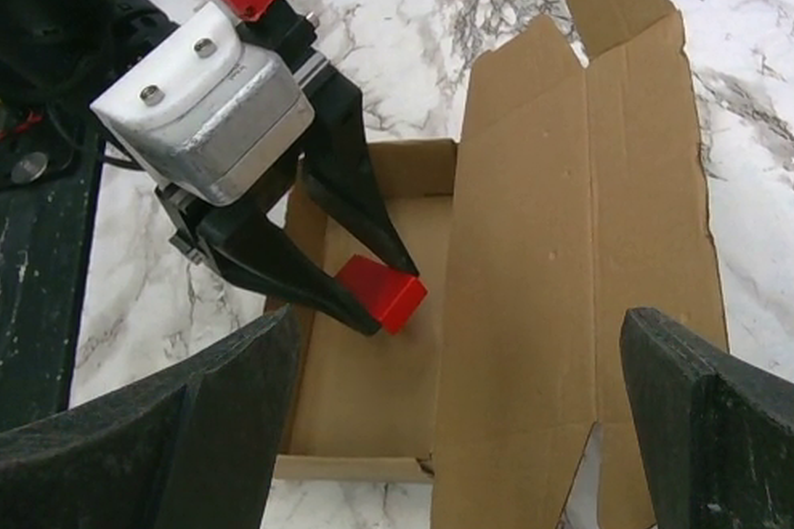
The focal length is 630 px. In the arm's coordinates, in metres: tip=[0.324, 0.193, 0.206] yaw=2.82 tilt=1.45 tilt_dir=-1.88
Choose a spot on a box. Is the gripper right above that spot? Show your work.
Box: at (565, 218)
Spot straight below the gripper: (511, 439)
Gap right in the image ≈ 0.028 m
Gap up in the image ≈ 0.089 m
Image right, in the arm's axes = (cos(yaw), sin(yaw)) = (cos(2.82), sin(2.82)) = (-0.949, 0.316)
Image up, in the arm's axes = (-sin(yaw), cos(yaw)) = (-0.316, -0.949)
Move = gap right × image right + gap up × image up = 0.028 × (-0.949, 0.316) + 0.089 × (-0.316, -0.949) = (-0.055, -0.076) m
New position = tip + move = (0.324, 0.193) + (-0.055, -0.076) = (0.269, 0.117) m
Length of the move = √((-0.055)² + (-0.076)²) = 0.094 m
Lined up (within 0.02 m)? 0.094 ≥ 0.02, so no
